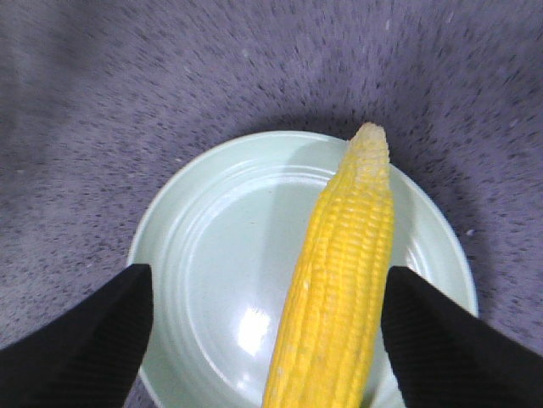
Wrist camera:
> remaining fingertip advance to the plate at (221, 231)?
Around 5.1 in to go.
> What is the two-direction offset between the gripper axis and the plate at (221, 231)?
Move 1.1 in left and 1.7 in down.
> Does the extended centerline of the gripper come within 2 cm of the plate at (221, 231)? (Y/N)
N
